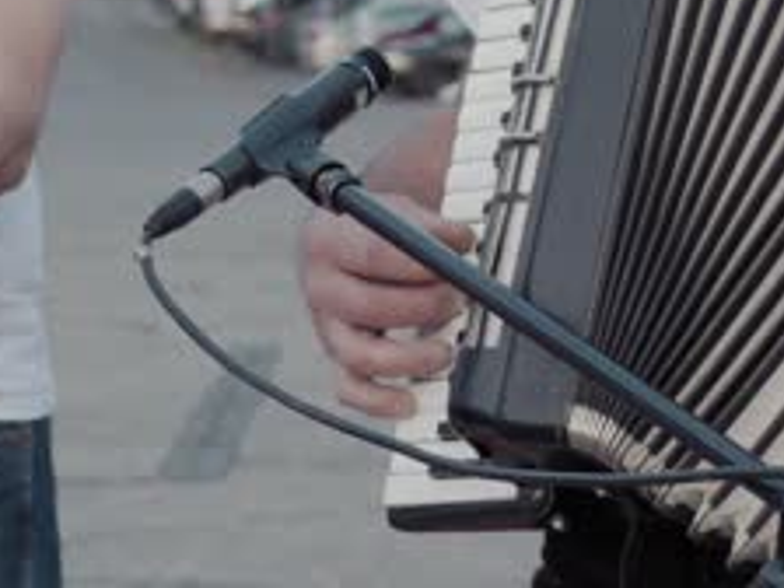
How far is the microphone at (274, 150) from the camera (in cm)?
230.5
